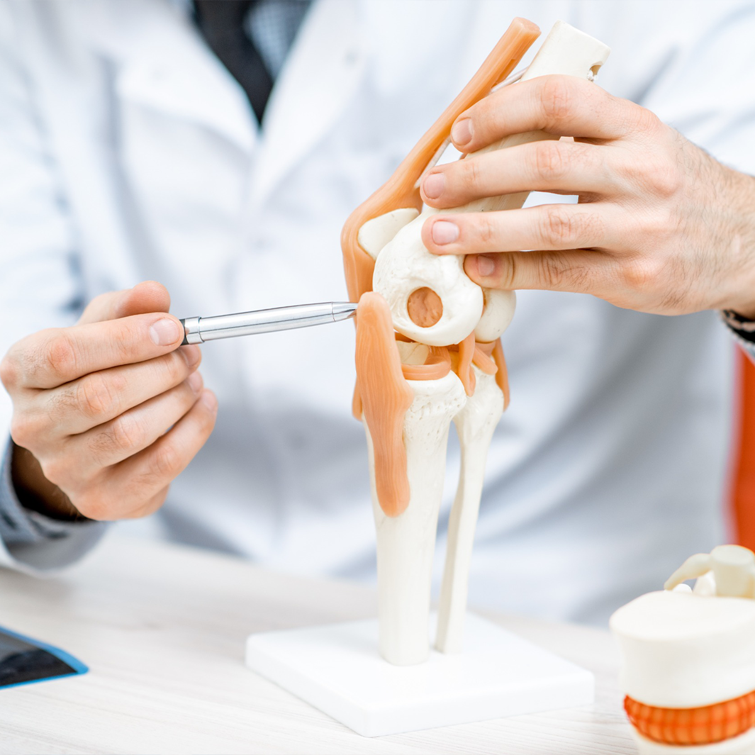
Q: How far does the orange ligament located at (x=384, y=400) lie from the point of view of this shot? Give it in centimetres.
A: It's 52.3 cm away.
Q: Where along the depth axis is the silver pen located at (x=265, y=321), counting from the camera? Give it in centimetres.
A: About 54.2 cm from the camera.
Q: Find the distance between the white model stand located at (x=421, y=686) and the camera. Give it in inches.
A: It's roughly 21.0 in from the lens.
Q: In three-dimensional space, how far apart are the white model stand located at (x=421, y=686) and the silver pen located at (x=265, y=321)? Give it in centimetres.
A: Somewhere around 17.2 cm.
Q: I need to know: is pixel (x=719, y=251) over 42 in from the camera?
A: No
